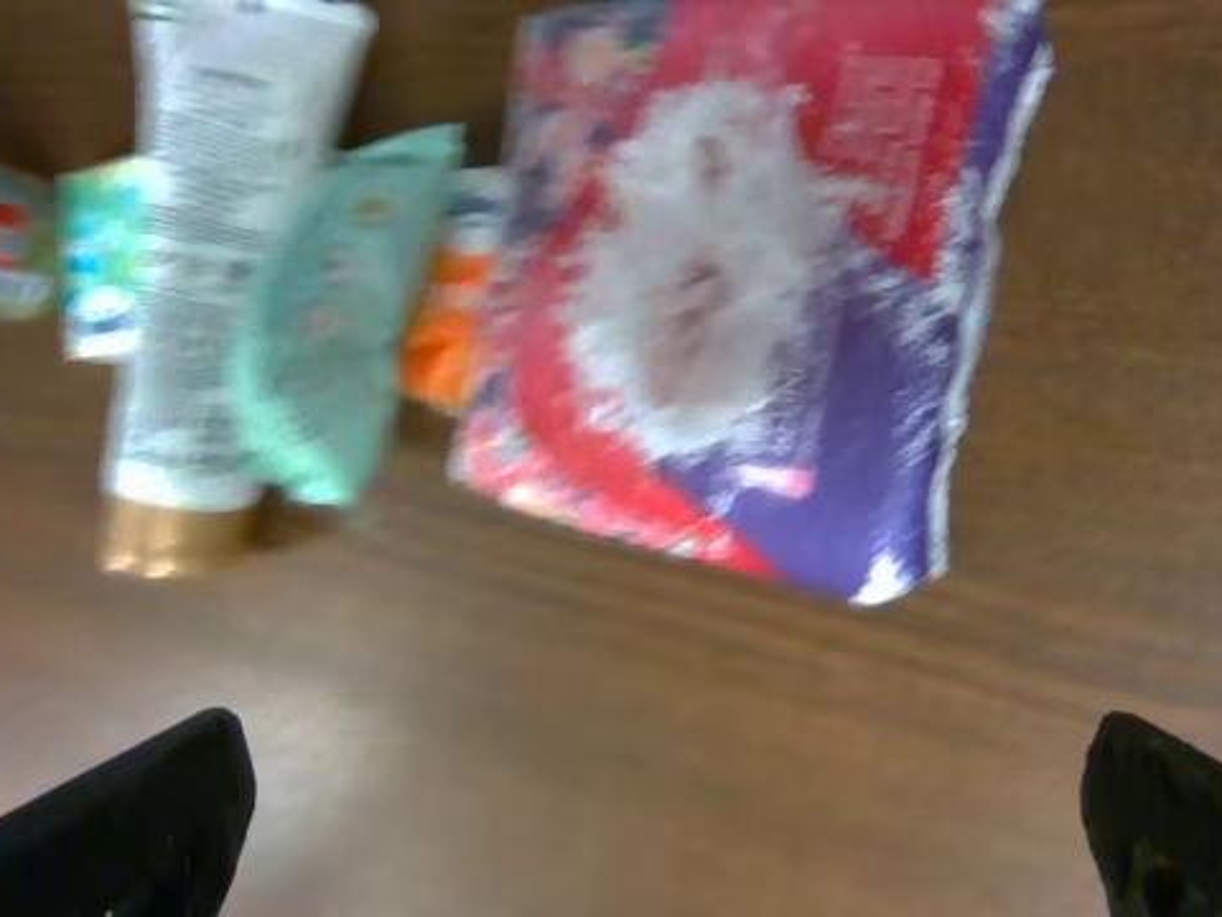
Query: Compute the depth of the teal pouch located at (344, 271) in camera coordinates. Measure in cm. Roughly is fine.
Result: The distance from the camera to the teal pouch located at (344, 271) is 25 cm.
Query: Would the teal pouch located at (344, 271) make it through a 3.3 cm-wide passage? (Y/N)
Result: N
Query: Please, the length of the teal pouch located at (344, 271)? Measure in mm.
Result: At its longest, the teal pouch located at (344, 271) measures roughly 114 mm.
